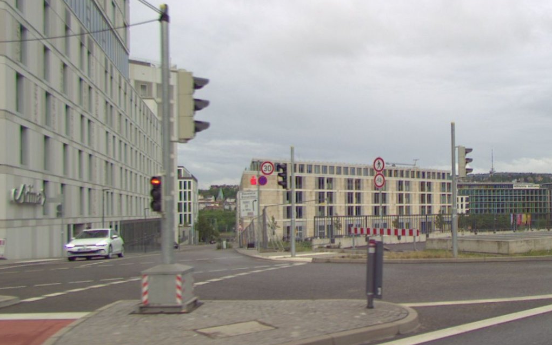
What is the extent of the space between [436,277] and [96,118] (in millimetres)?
46480

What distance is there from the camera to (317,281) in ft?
37.1

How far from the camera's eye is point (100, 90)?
5429 centimetres

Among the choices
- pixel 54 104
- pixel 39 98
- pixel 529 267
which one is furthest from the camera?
pixel 54 104

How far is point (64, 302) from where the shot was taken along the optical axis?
9.48 metres

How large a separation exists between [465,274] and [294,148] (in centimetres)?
909

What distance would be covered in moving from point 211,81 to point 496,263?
9828 millimetres

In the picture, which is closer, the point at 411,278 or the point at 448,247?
the point at 411,278

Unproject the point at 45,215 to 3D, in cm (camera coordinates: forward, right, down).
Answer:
(3829, -1511, 283)

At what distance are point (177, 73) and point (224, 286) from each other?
194 inches

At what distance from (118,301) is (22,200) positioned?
26424 millimetres

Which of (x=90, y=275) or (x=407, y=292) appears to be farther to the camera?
(x=90, y=275)

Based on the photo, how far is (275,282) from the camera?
1153 cm

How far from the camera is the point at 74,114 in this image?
4516 centimetres

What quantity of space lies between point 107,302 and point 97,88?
46682 millimetres

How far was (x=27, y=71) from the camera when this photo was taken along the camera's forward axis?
116 feet

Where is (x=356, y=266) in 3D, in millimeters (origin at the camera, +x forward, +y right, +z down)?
(14298, 2184, 2450)

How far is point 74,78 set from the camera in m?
45.5

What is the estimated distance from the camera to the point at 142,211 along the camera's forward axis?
253 ft

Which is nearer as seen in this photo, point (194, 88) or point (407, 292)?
point (194, 88)

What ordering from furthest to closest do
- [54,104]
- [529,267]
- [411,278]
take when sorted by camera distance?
[54,104]
[529,267]
[411,278]

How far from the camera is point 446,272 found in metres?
12.0

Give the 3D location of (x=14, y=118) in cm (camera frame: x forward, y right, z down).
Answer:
(3307, -1460, -289)
